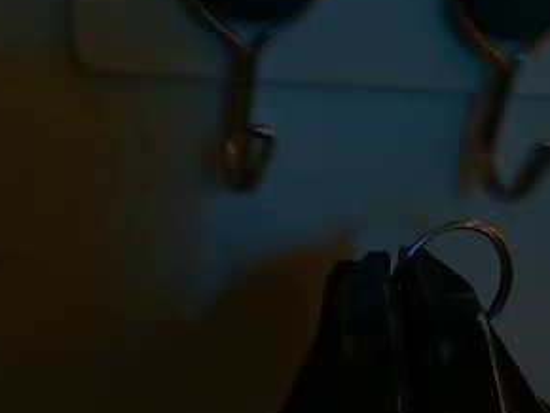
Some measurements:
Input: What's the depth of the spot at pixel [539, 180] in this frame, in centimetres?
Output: 12.2 centimetres.
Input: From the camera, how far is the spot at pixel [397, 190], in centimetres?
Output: 11.5 centimetres.
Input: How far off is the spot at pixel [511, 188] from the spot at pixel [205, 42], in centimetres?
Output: 5.4 centimetres.
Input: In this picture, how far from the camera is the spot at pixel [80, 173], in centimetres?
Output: 10.6 centimetres.
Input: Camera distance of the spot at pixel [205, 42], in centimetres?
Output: 10.3 centimetres.
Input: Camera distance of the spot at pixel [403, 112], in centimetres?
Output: 11.3 centimetres.
